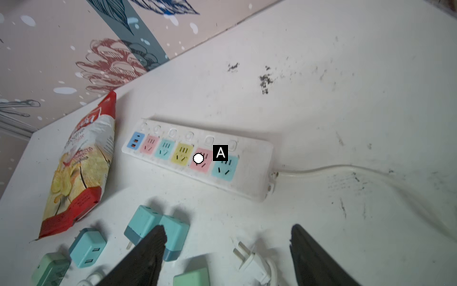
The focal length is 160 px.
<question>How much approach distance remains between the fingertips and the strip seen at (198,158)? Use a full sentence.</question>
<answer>In the pointing direction, the distance still to close between the jaws and the strip seen at (198,158) is 15.6 centimeters.</answer>
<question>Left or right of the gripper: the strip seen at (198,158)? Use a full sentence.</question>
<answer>To grasp the strip seen at (198,158), the jaws have to slide left.</answer>
